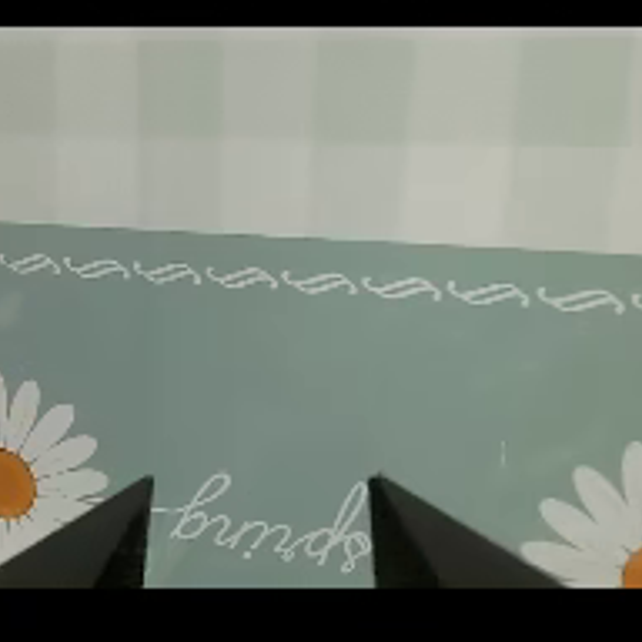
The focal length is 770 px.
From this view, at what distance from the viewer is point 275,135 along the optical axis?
33.2cm

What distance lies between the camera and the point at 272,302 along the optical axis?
1.129 feet

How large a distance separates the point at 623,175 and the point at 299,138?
0.423ft

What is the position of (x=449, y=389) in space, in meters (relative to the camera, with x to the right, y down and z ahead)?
(0.055, 0.030, 0.335)

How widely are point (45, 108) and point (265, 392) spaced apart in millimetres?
166

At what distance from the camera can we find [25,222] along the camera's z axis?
360 mm

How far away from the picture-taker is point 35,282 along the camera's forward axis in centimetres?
36.4

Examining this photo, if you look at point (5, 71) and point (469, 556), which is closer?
point (469, 556)

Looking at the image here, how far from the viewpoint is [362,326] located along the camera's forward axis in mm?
338

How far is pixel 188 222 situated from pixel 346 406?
10.9cm

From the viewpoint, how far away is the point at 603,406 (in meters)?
0.325

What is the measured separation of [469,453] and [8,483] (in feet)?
0.764

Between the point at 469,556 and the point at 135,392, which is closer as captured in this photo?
the point at 469,556

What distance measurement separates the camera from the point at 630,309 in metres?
0.318

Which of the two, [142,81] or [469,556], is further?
[142,81]

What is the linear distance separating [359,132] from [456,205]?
5.1 centimetres

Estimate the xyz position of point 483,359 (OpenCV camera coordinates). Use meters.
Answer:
(0.068, 0.016, 0.331)

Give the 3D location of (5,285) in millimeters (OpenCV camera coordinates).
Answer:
(-155, -18, 367)

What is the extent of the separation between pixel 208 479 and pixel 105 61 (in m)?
0.197

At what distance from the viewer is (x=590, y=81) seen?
30.7 cm

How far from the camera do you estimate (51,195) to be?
1.164 feet
